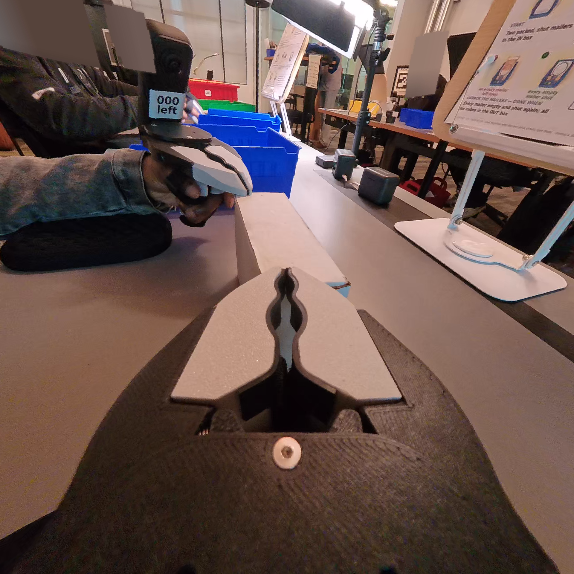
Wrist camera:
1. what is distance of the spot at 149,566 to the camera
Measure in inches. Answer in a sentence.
Along the camera's viewing axis, the spot at 149,566 is 1.4 in out.
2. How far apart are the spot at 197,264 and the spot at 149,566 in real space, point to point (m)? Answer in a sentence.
The actual distance between the spot at 197,264 and the spot at 149,566 is close to 0.309 m.
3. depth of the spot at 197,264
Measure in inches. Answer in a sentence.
The camera is separated from the spot at 197,264 by 12.6 in.
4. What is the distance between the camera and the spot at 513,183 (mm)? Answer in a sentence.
From the viewpoint of this photo, the spot at 513,183 is 1748 mm away.
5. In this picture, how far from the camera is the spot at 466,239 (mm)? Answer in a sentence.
The distance between the lens and the spot at 466,239 is 422 mm.
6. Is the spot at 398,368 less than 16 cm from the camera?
Yes.
